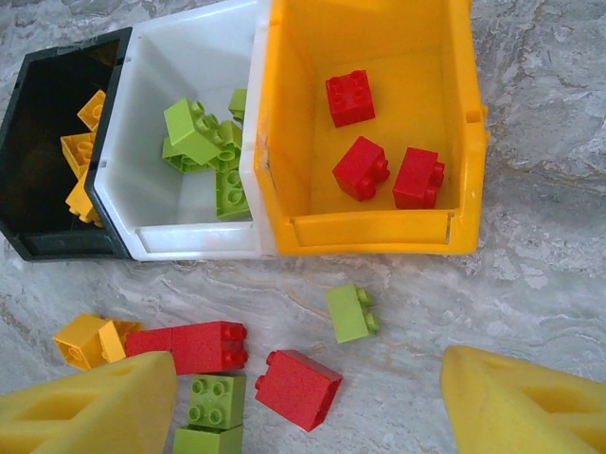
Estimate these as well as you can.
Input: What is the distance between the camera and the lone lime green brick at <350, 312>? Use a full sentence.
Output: In camera coordinates, the lone lime green brick at <350, 312> has a depth of 21.9 centimetres.
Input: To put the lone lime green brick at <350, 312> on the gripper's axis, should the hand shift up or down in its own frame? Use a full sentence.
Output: To aim directly at the lone lime green brick at <350, 312>, the end effector must shift, in its own frame, down.
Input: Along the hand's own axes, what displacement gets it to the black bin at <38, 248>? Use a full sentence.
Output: The hand-frame displacement from the fingertips to the black bin at <38, 248> is 22.5 centimetres to the left, 7.6 centimetres down and 20.4 centimetres forward.
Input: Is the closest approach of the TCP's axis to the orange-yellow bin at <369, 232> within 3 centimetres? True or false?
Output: False
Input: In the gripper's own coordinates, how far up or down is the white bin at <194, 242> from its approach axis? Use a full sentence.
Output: The TCP, moving up or down in the tool frame to center on the white bin at <194, 242>, needs to go 4.9 centimetres down.
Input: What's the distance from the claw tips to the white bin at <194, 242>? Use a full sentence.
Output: The white bin at <194, 242> lies roughly 18.6 centimetres from the fingertips.
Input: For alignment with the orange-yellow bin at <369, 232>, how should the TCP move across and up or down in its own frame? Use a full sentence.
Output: The in-plane displacement from the gripper axis to the orange-yellow bin at <369, 232> amounts to 3.8 centimetres to the right and 2.5 centimetres down.
